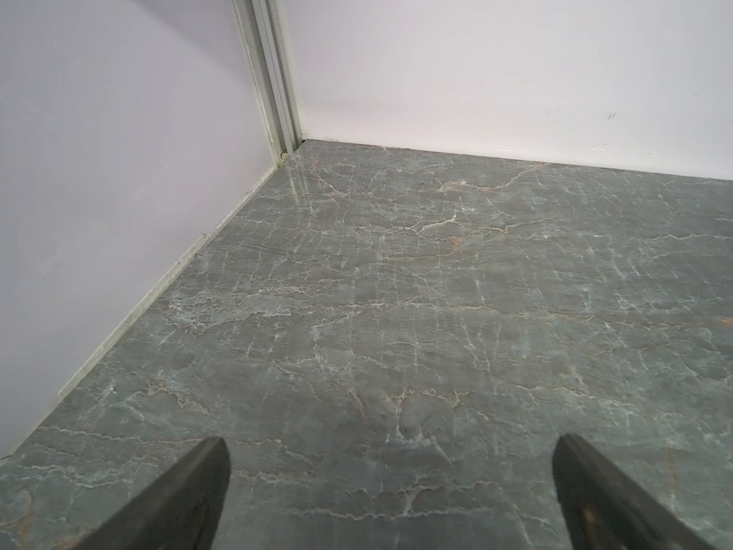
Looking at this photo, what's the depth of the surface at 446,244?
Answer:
29 centimetres.
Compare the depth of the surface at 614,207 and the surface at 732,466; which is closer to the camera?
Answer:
The surface at 732,466.
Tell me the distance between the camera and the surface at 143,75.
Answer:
29 centimetres.
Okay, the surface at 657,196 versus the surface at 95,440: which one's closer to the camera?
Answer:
The surface at 95,440.
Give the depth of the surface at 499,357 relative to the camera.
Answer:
21 centimetres.
